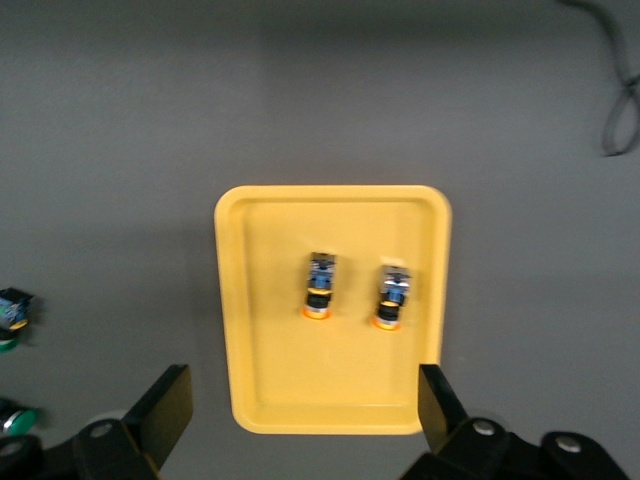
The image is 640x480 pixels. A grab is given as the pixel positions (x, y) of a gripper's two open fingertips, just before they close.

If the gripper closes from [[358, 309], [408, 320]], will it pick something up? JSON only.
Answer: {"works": true}

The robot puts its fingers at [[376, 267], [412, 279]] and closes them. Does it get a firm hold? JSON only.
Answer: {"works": true}

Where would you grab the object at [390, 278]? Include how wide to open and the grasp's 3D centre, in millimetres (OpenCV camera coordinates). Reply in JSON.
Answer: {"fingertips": [[368, 290], [409, 297]], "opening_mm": 51, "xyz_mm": [83, 65, 484]}

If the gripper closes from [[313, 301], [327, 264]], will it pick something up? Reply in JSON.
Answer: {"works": false, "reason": "too_narrow"}

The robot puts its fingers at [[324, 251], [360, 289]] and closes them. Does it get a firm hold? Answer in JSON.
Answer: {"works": false, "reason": "slips"}

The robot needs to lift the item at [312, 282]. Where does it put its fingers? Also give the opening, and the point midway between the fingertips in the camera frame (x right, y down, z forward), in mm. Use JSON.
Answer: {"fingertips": [[299, 280], [341, 286]], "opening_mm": 53, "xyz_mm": [-3, 52, 481]}

